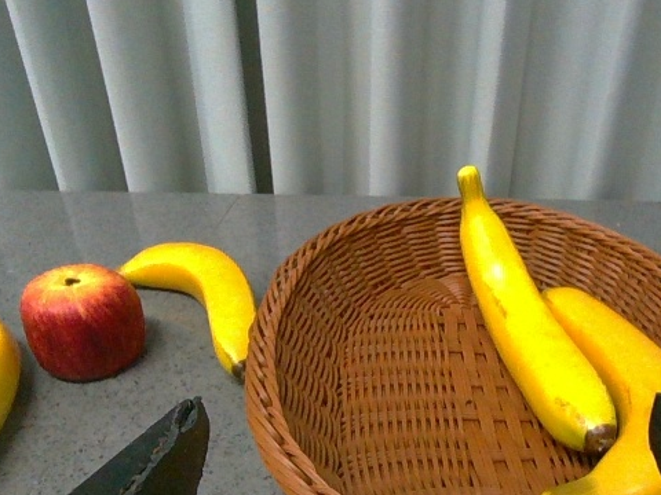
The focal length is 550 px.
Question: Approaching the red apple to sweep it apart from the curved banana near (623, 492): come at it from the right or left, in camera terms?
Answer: Right.

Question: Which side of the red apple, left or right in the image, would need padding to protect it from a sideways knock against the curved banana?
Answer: Right.

